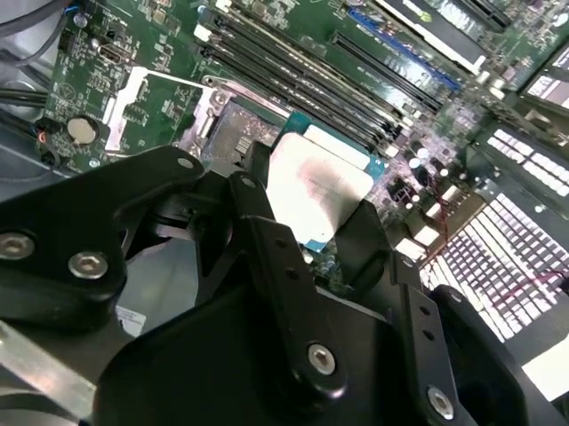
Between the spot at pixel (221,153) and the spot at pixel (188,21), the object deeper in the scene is the spot at pixel (221,153).
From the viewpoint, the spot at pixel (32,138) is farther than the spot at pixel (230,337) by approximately 214 millimeters.
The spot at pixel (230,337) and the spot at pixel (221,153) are 215 millimeters apart.
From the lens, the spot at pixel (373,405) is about 68 millimeters away.
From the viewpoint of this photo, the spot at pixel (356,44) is 229 millimeters away.
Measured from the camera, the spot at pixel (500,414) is 83 millimeters away.
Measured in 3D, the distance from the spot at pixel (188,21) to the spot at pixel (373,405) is 238 millimeters.
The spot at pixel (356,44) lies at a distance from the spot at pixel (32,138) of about 262 millimeters.
